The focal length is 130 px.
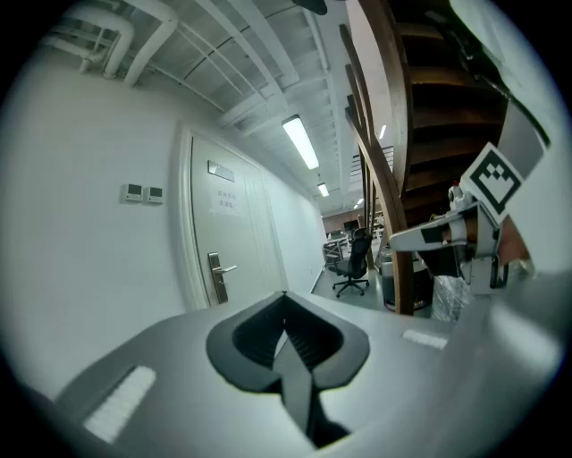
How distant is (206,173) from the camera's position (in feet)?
2.774

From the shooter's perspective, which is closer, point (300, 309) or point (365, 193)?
point (300, 309)

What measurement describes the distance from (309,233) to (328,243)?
3.777ft

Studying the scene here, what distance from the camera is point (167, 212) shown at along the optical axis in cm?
57.4

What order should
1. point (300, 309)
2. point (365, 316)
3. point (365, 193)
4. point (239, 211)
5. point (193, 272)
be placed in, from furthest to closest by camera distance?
1. point (365, 193)
2. point (239, 211)
3. point (193, 272)
4. point (300, 309)
5. point (365, 316)

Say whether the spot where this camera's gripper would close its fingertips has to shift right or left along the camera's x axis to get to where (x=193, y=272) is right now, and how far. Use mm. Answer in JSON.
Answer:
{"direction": "left", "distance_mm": 487}

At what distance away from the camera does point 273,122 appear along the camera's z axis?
1430mm

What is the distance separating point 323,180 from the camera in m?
3.460

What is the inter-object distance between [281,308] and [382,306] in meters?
2.002

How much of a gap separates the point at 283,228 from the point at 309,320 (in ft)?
5.704

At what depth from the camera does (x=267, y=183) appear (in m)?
1.683

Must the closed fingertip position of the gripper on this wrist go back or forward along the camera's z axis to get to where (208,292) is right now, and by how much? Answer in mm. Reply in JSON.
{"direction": "forward", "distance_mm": 566}

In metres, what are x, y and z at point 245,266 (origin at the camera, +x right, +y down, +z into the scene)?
(-0.297, 0.297, 1.003)

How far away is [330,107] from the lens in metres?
1.273

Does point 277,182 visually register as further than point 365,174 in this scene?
Yes

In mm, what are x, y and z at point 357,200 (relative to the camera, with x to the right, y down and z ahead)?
(2214, -815, 3750)

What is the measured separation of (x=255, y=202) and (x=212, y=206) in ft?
1.738

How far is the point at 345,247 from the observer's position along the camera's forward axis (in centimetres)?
394.3

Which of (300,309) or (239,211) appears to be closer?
(300,309)

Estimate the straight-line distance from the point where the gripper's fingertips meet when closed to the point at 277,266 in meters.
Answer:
1.356

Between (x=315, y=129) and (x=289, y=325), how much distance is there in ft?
7.146

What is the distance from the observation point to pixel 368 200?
1.743m

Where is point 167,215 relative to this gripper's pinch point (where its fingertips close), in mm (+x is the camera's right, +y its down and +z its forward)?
(-608, -119, 461)

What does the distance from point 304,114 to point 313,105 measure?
6.18 inches

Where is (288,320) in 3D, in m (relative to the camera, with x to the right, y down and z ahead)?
(0.004, 0.074, 0.095)

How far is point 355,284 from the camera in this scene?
1.956 meters

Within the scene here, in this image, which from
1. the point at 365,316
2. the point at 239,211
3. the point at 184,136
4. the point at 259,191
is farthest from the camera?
the point at 259,191
